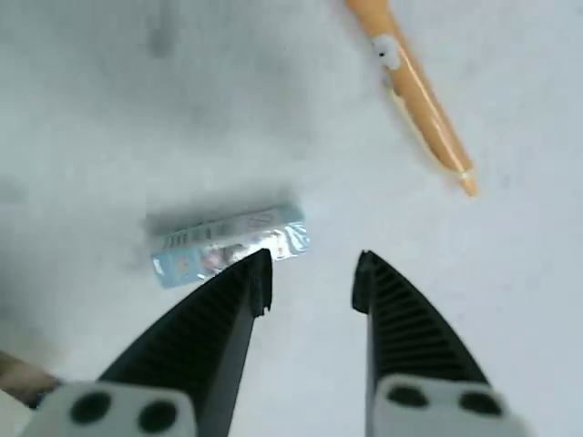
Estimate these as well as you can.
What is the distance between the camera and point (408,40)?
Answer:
162 millimeters
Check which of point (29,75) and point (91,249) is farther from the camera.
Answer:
Point (91,249)
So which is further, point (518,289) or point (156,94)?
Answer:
Point (518,289)
